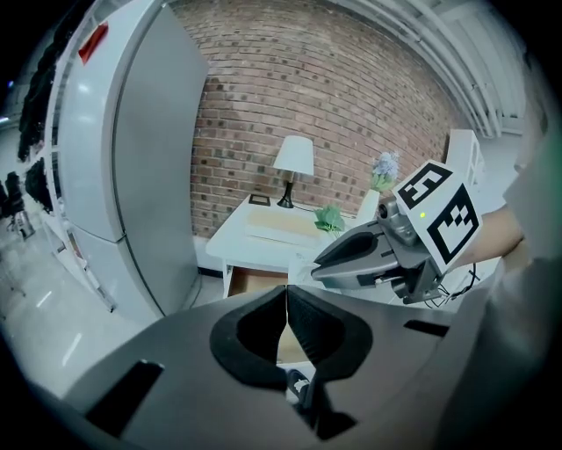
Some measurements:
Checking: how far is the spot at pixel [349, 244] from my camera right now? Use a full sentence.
The distance from the camera to the spot at pixel [349, 244] is 17.2 cm.
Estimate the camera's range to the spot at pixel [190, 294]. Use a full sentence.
The distance between the lens and the spot at pixel [190, 294] is 79.5 cm.
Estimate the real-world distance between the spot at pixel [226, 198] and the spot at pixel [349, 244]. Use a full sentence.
The segment joining the spot at pixel [226, 198] and the spot at pixel [349, 244] has a length of 82.2 cm.
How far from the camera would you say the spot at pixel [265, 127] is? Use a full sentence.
The distance between the camera and the spot at pixel [265, 127] comes out to 66.8 cm.
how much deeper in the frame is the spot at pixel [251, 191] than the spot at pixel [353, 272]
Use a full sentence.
The difference in camera distance, the spot at pixel [251, 191] minus the spot at pixel [353, 272], is 69.8 cm.
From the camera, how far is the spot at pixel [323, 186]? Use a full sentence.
The spot at pixel [323, 186] is at a depth of 84.6 cm.
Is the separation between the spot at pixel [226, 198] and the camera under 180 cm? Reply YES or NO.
YES
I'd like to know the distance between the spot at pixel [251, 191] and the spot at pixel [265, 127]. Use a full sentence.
The direct distance between the spot at pixel [251, 191] and the spot at pixel [265, 127] works out to 39.8 cm.
